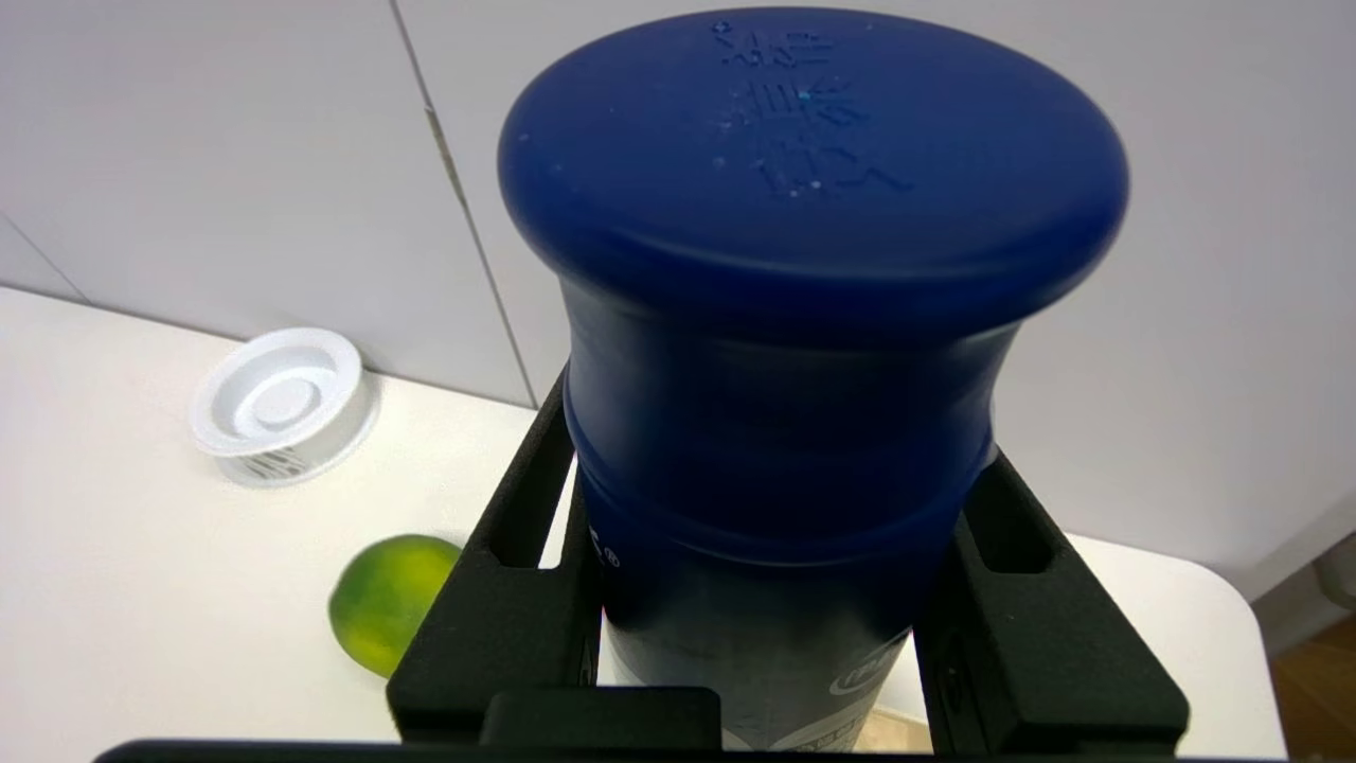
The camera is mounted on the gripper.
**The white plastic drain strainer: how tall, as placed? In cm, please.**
roughly 3 centimeters

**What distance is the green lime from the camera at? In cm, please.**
roughly 31 centimeters

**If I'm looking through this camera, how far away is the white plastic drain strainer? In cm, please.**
roughly 44 centimeters

